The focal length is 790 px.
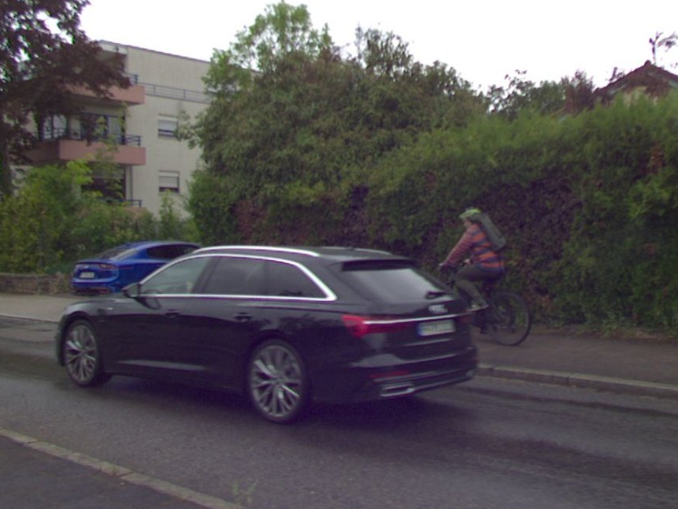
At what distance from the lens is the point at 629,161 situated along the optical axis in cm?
1028

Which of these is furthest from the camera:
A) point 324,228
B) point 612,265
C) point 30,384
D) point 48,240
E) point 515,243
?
point 48,240

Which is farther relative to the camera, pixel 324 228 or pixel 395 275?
pixel 324 228

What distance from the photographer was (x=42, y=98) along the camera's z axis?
30980 millimetres

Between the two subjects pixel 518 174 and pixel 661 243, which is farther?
pixel 518 174

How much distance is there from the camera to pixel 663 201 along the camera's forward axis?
9768 mm

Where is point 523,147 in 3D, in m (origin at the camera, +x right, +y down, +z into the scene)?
(2.70, -1.51, 11.29)

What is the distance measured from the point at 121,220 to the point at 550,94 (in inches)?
1939

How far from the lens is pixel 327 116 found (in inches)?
592

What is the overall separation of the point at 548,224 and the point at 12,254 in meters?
17.4

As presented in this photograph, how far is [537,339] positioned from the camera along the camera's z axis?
6.29 m

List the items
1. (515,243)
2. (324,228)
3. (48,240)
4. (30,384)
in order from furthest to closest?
(48,240) → (30,384) → (324,228) → (515,243)

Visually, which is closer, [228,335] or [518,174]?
[228,335]

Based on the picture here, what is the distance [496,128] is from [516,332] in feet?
22.3

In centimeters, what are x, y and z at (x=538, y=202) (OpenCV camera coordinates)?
(288, -73, 1121)

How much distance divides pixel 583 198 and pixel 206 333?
237 inches

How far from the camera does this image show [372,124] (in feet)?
48.1

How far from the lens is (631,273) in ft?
34.4

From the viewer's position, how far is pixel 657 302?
33.6ft

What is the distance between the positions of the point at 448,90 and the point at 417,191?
4.05 metres

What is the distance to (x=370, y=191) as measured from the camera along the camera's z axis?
13.2 meters

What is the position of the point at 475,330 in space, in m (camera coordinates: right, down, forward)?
(0.99, 0.53, 5.67)

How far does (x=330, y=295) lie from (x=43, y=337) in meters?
8.88
